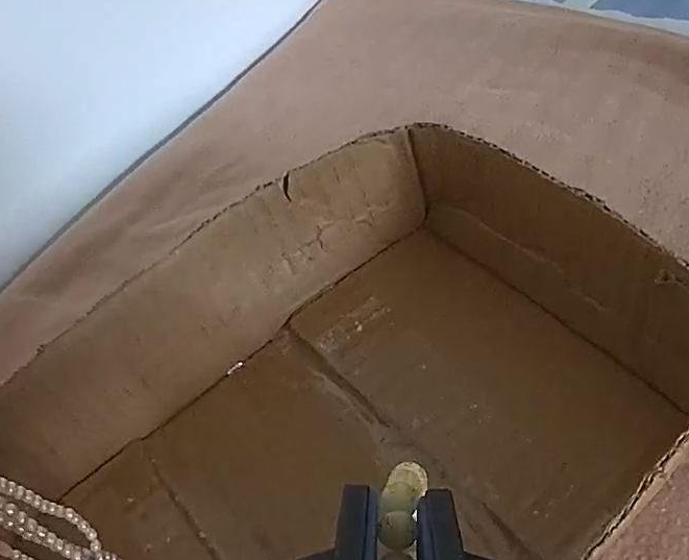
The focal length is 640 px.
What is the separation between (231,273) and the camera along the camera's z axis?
0.26 metres

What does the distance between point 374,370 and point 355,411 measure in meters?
0.02

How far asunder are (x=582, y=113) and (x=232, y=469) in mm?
270

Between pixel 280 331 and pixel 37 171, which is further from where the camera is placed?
pixel 37 171

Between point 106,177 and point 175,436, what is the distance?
0.23m

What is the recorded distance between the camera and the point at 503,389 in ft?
0.76

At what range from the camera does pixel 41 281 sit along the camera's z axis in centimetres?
35.5

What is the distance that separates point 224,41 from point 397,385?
318mm

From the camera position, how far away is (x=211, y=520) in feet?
0.73

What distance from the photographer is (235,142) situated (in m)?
0.40

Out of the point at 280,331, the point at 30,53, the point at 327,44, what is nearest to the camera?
the point at 280,331

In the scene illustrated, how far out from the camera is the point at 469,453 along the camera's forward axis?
21.7 centimetres

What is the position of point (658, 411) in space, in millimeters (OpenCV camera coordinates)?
(114, 46, 209)

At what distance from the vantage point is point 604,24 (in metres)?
0.41

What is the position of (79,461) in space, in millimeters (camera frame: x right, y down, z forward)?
(-111, 73, 243)

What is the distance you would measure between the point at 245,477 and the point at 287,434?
2.3 centimetres

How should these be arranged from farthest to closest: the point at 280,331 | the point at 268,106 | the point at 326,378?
the point at 268,106
the point at 280,331
the point at 326,378

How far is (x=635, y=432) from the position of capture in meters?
0.21

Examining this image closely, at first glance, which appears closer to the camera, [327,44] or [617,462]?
[617,462]

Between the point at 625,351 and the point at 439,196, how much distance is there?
0.352 ft

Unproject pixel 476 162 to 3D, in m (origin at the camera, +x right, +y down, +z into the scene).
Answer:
(0.051, -0.047, 0.245)

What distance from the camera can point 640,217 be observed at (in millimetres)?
283
